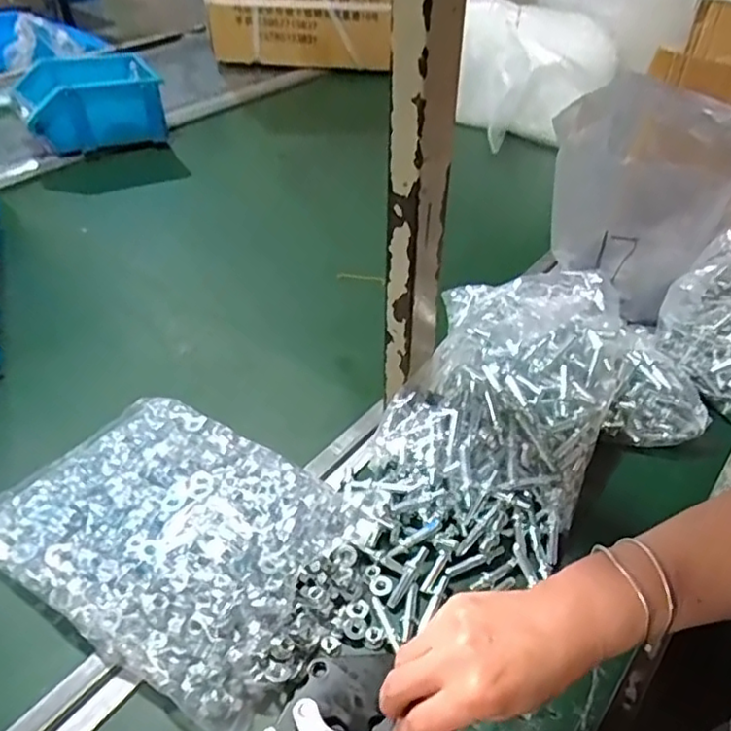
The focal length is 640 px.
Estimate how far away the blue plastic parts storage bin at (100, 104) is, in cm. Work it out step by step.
Edges: (15, 103), (163, 103)
Physical size: about 20.7 cm
Size in pixels = 163 - 15 = 148 px
Distance = focal length * physical size / size in pixels = 640 * 20.7 / 148 = 89.5 cm
